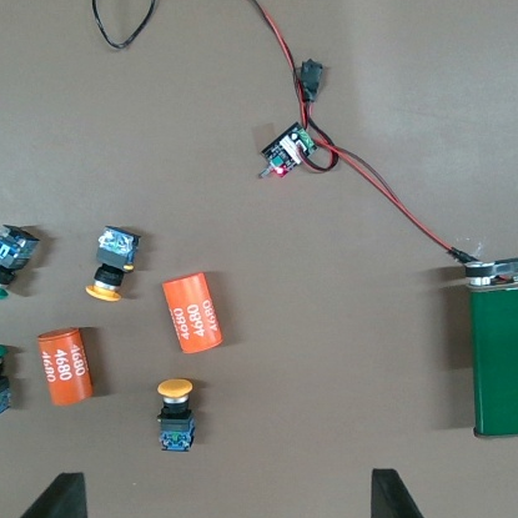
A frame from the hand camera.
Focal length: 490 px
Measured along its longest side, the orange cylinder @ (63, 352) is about 84 mm.
